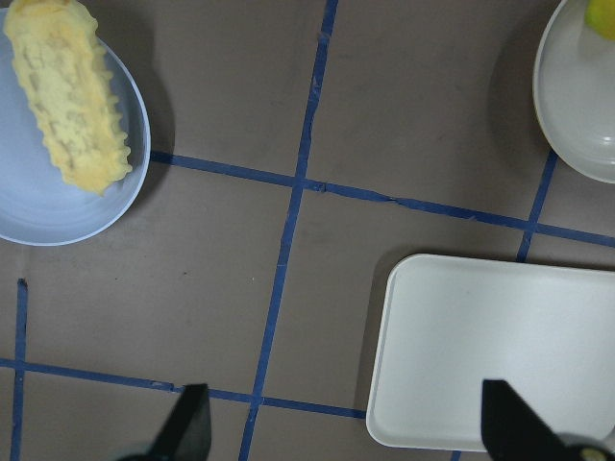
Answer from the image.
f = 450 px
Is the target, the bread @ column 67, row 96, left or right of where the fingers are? left
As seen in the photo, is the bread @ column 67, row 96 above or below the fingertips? above
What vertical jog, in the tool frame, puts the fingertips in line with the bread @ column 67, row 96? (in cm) up 14.0
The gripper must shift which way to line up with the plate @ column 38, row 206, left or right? left
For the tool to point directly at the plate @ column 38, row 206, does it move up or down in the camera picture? up
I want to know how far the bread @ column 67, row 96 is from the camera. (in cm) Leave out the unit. 34.5
